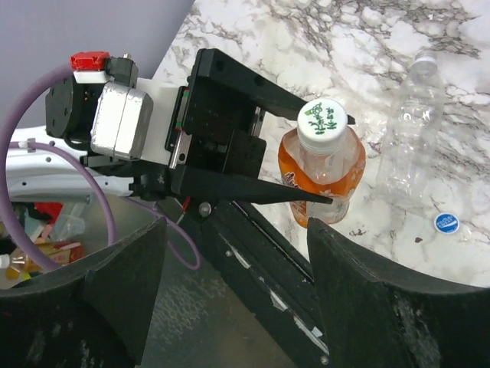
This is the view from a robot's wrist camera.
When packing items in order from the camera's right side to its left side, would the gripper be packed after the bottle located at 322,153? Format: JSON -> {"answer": "yes"}
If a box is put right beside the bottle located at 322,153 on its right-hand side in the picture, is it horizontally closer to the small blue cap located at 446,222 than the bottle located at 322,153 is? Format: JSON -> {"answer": "yes"}
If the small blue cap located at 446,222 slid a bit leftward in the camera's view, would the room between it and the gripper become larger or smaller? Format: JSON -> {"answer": "smaller"}
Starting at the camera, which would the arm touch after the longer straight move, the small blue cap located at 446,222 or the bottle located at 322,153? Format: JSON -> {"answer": "the small blue cap"}
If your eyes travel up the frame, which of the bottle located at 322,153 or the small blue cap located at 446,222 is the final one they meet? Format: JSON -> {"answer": "the bottle"}
